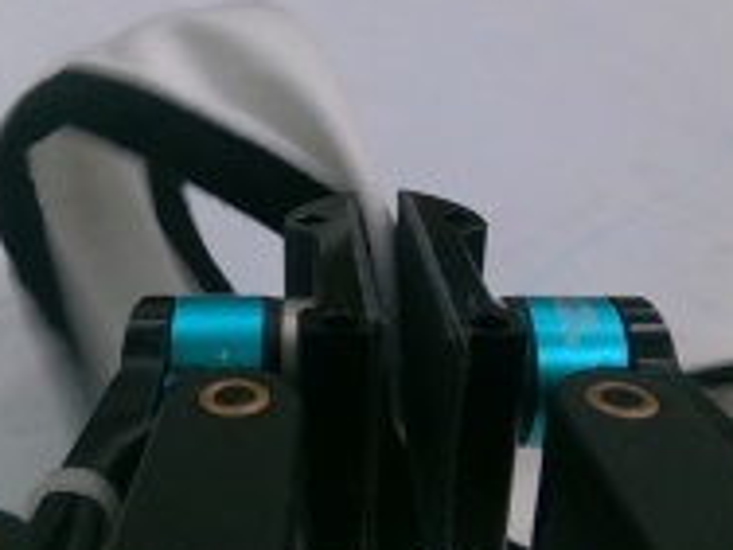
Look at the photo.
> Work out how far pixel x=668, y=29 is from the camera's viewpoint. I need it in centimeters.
39.3 cm
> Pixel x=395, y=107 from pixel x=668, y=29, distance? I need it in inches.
7.2 in
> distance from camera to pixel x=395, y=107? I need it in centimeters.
27.5 cm
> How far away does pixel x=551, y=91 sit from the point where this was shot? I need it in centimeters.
31.5 cm
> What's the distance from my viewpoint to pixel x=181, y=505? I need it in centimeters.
6.0 cm
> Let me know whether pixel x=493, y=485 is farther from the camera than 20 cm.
nope
